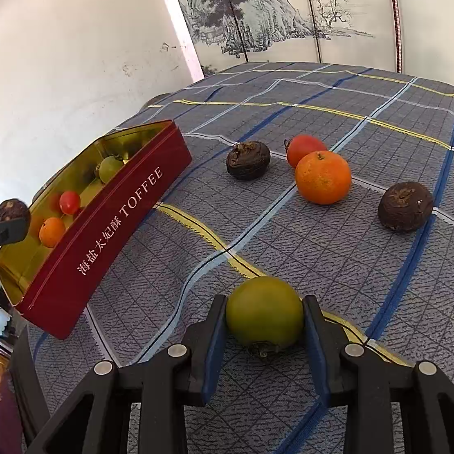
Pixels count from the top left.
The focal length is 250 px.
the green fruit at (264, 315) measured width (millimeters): 34
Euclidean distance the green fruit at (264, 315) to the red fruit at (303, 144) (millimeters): 142
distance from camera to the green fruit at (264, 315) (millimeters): 101
